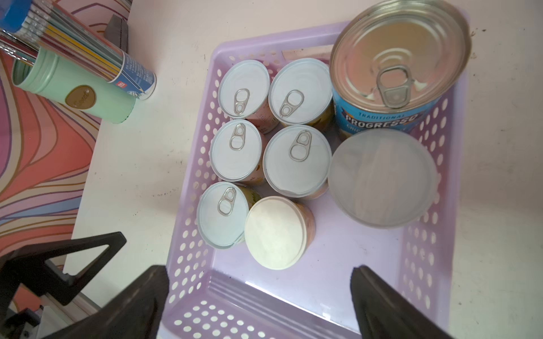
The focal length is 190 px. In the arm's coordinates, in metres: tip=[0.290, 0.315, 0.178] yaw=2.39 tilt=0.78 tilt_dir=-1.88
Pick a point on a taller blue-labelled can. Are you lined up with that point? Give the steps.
Taller blue-labelled can: pixel (400, 52)
Going straight down, the gripper lands at: (304, 246)
Gap right in the image: about 0.088 m
Gap up in the image: about 0.141 m
Image right, in the arm's axes = (cos(yaw), sin(yaw)) = (cos(2.39), sin(2.39)) = (-0.731, 0.683)
Image up, in the arm's axes = (-sin(yaw), cos(yaw)) = (-0.683, -0.731)
Move = gap right * image right + gap up * image up = 0.088 * (-0.731, 0.683) + 0.141 * (-0.683, -0.731) = (-0.161, -0.043) m
New position = tip + move = (0.290, 0.315) + (-0.161, -0.043) = (0.129, 0.272) m
Distance to move = sqrt((-0.161)^2 + (-0.043)^2) = 0.167 m
Lined up (within 0.02 m)? 0.167 >= 0.02, so no
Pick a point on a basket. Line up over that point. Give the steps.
Basket: pixel (230, 299)
Going straight down, the gripper lands at: (304, 246)
Gap right in the image: about -0.122 m
Gap up in the image: about -0.084 m
Image right, in the arm's axes = (cos(yaw), sin(yaw)) = (cos(2.39), sin(2.39)) = (-0.731, 0.683)
Image up, in the arm's axes = (-sin(yaw), cos(yaw)) = (-0.683, -0.731)
Move = gap right * image right + gap up * image up = -0.122 * (-0.731, 0.683) + (-0.084) * (-0.683, -0.731) = (0.147, -0.022) m
New position = tip + move = (0.290, 0.315) + (0.147, -0.022) = (0.437, 0.293) m
Distance to move = sqrt(0.147^2 + (-0.022)^2) = 0.149 m
Lined up before the move (within 0.02 m)? 0.149 >= 0.02, so no
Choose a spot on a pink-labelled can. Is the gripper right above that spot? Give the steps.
Pink-labelled can: pixel (244, 88)
Going straight down, the gripper lands at: (304, 246)
Gap right in the image: about -0.070 m
Gap up in the image: about 0.179 m
Image right, in the arm's axes = (cos(yaw), sin(yaw)) = (cos(2.39), sin(2.39)) = (-0.731, 0.683)
Image up, in the arm's axes = (-sin(yaw), cos(yaw)) = (-0.683, -0.731)
Move = gap right * image right + gap up * image up = -0.070 * (-0.731, 0.683) + 0.179 * (-0.683, -0.731) = (-0.071, -0.179) m
New position = tip + move = (0.290, 0.315) + (-0.071, -0.179) = (0.219, 0.136) m
Distance to move = sqrt((-0.071)^2 + (-0.179)^2) = 0.193 m
Lined up (within 0.02 m)? 0.193 >= 0.02, so no
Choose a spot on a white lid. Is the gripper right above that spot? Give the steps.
White lid: pixel (383, 172)
Going straight down, the gripper lands at: (304, 246)
Gap right in the image: about 0.072 m
Gap up in the image: about 0.061 m
Image right, in the arm's axes = (cos(yaw), sin(yaw)) = (cos(2.39), sin(2.39)) = (-0.731, 0.683)
Image up, in the arm's axes = (-sin(yaw), cos(yaw)) = (-0.683, -0.731)
Move = gap right * image right + gap up * image up = 0.072 * (-0.731, 0.683) + 0.061 * (-0.683, -0.731) = (-0.094, 0.005) m
New position = tip + move = (0.290, 0.315) + (-0.094, 0.005) = (0.196, 0.320) m
Distance to move = sqrt((-0.094)^2 + 0.005^2) = 0.094 m
Lined up (within 0.02 m)? 0.094 >= 0.02, so no
